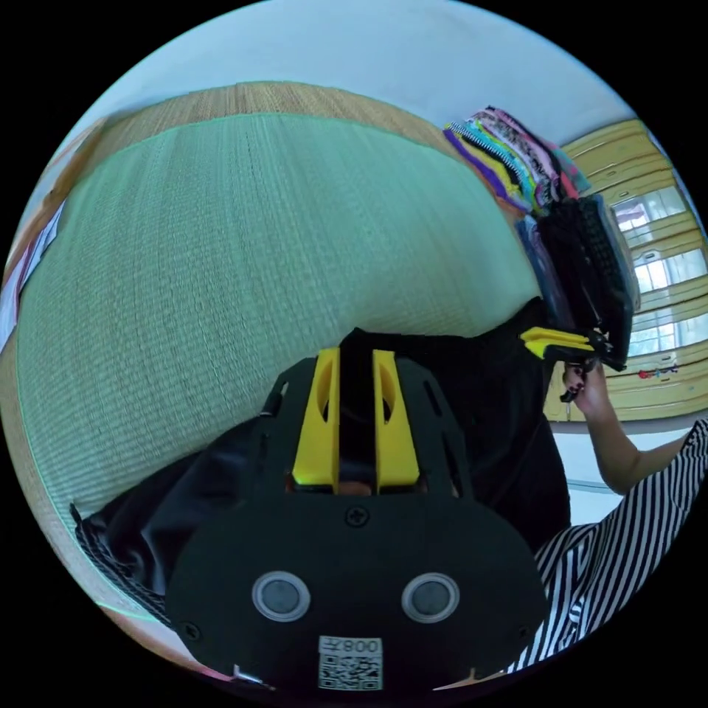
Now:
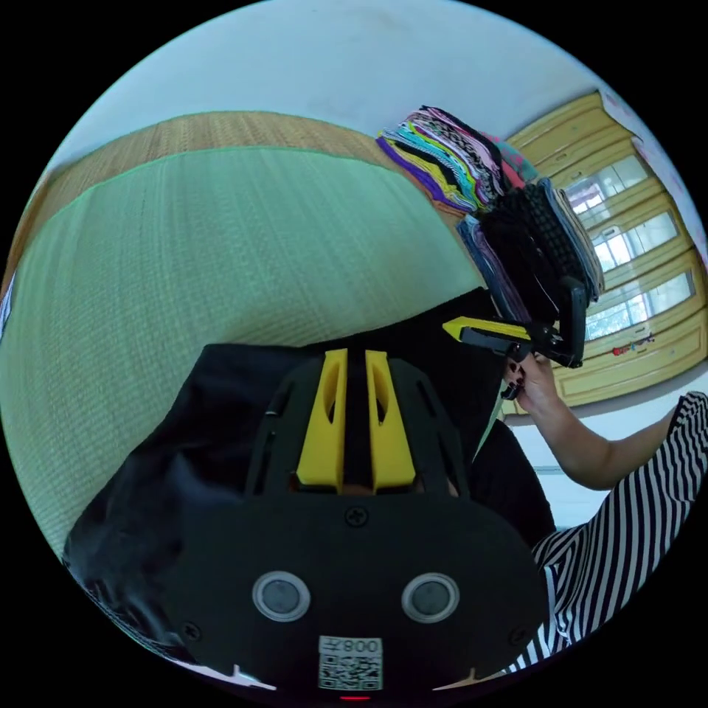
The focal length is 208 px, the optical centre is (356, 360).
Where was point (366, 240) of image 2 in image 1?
[451, 225]
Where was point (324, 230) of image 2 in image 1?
[420, 209]
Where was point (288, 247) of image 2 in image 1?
[395, 217]
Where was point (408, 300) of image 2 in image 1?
[482, 283]
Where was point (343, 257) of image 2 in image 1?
[436, 235]
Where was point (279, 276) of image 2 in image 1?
[391, 239]
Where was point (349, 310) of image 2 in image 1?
[444, 281]
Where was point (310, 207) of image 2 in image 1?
[406, 186]
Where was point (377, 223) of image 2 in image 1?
[457, 211]
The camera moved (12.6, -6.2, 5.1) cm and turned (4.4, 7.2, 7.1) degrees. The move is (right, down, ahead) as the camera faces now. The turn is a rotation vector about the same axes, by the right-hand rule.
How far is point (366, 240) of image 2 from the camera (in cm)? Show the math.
Same point in image 1: (451, 225)
Lens distortion: too large to triangulate
Depth ~ 45.5 cm
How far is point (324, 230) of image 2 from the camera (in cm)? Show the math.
Same point in image 1: (420, 209)
Lens distortion: too large to triangulate
Depth ~ 39.9 cm
